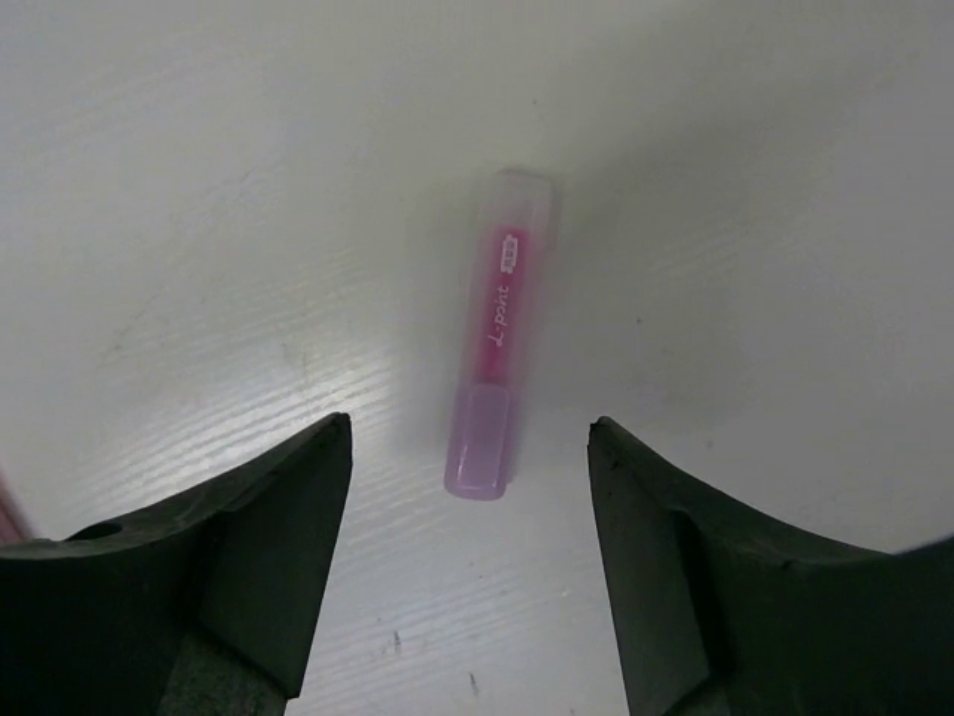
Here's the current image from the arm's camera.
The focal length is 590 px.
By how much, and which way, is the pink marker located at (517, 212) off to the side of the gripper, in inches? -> 0.6 inches right
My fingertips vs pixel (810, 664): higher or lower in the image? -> higher
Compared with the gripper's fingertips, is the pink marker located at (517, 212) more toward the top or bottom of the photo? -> top
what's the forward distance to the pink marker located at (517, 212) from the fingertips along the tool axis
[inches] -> 3.7 inches
